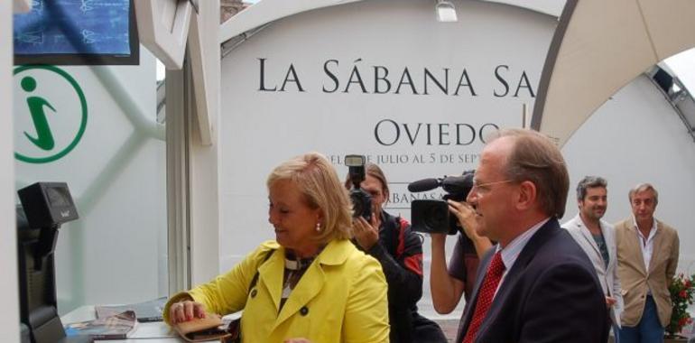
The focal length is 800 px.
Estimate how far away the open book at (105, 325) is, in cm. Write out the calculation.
Opposite edges: (66, 333), (137, 319)
Real size ≈ 23.9 cm
Apparent size = √((137 − 66)² + (333 − 319)²) = 72 px
Depth = focal length × real size / apparent size = 800 × 23.9 / 72 = 265.6 cm
